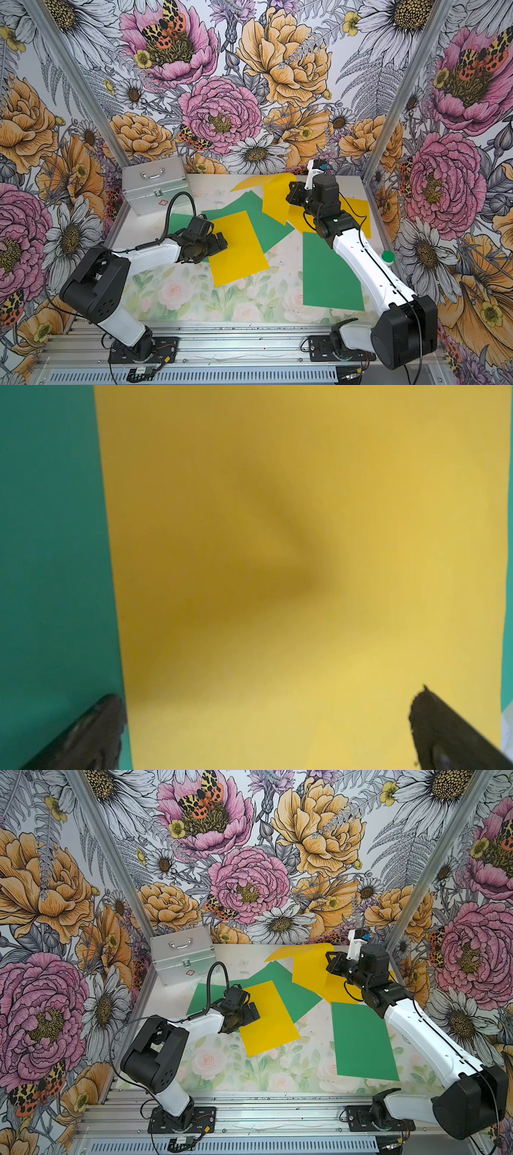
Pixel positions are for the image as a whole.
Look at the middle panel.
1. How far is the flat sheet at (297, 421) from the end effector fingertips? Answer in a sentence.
The flat sheet at (297, 421) lies roughly 9.6 cm from the fingertips.
